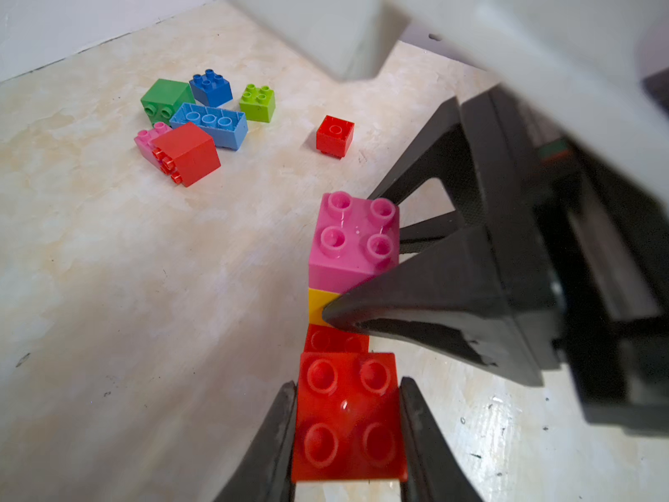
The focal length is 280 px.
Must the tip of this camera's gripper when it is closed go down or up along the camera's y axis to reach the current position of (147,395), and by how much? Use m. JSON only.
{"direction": "down", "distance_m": 0.034}

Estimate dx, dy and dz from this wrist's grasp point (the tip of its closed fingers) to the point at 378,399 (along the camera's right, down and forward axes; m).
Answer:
(0.010, -0.005, -0.010)

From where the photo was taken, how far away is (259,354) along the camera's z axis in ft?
0.63

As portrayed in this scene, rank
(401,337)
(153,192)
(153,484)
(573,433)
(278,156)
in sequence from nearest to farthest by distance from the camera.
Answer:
(401,337), (153,484), (573,433), (153,192), (278,156)

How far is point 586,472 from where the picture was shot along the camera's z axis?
0.557ft

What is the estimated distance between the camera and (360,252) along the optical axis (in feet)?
0.33

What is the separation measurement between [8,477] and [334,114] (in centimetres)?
36.3

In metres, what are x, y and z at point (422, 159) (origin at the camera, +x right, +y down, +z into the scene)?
(0.033, -0.033, 0.104)

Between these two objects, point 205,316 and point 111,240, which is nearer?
point 205,316

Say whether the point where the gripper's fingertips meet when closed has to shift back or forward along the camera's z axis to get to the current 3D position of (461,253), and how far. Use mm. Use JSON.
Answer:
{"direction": "back", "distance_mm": 27}

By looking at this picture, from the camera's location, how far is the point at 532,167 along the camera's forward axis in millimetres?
68

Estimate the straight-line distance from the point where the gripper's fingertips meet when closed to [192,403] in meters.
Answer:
0.12

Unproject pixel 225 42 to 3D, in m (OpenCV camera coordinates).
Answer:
(-0.159, -0.288, 0.408)

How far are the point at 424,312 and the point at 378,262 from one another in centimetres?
2.6

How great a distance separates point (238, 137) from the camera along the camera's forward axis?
28.3cm

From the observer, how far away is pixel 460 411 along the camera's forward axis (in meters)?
0.18

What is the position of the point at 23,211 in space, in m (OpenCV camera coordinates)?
(-0.249, -0.030, 0.232)

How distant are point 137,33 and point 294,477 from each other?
548mm

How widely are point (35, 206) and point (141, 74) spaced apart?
205 mm

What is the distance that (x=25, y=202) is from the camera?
0.24 metres

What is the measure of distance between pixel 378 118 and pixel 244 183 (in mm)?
185

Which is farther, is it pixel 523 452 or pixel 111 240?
pixel 111 240

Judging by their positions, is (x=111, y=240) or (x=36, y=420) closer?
(x=36, y=420)

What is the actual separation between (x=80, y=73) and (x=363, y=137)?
13.60 inches

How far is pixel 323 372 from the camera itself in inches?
3.52

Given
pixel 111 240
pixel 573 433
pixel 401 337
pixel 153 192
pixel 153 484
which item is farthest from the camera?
pixel 153 192

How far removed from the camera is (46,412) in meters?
0.17
